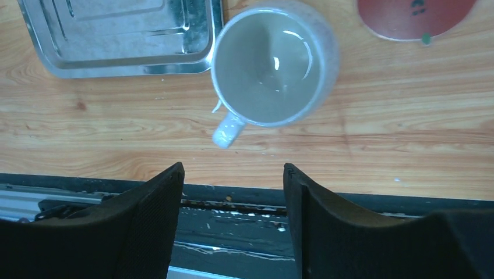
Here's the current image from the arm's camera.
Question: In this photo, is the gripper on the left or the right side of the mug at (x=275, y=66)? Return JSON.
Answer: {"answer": "left"}

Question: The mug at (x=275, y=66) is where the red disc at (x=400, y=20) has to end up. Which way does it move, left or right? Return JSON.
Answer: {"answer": "left"}

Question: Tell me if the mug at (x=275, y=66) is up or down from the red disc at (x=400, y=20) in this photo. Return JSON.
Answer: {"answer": "down"}

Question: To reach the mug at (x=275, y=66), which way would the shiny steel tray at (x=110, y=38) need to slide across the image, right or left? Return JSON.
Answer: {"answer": "right"}

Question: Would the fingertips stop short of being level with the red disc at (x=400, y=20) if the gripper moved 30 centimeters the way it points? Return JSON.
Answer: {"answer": false}

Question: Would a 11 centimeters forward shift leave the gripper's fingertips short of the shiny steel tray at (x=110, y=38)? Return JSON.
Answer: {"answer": true}

